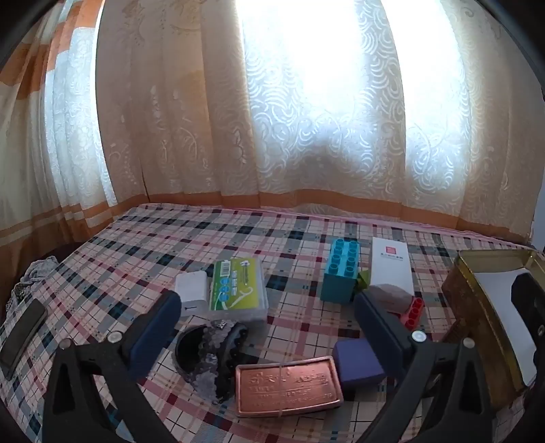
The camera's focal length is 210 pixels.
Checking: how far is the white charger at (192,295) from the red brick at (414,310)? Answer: About 21.9 centimeters, straight-line.
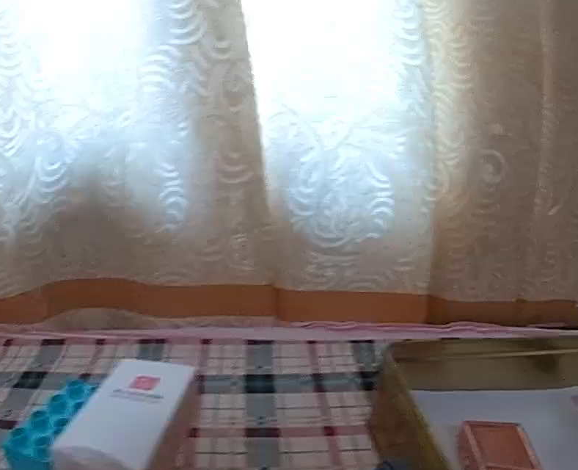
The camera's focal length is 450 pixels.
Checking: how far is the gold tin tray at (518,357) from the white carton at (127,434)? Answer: About 27.0 centimeters, straight-line.
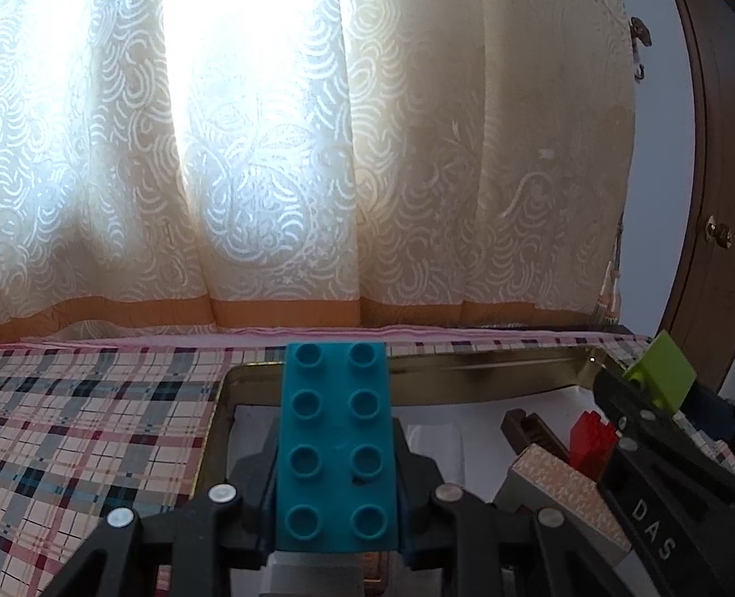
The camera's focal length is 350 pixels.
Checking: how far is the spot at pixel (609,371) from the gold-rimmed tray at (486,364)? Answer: About 10.6 centimeters, straight-line.
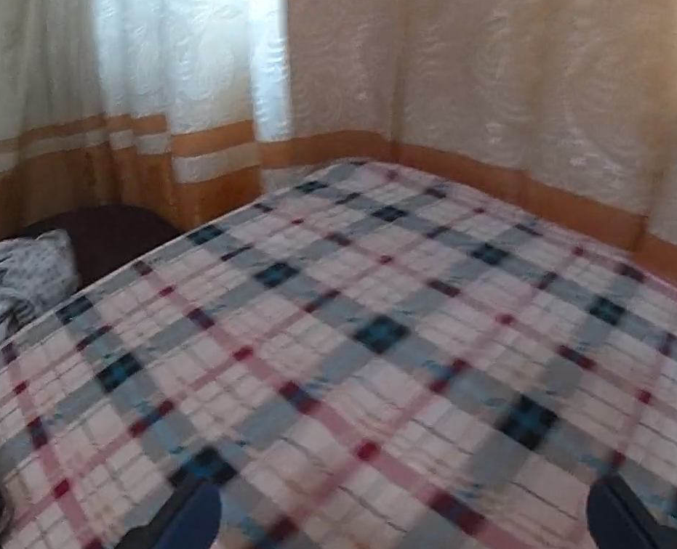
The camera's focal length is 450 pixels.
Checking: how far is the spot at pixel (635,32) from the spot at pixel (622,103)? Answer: About 5.3 centimeters, straight-line.
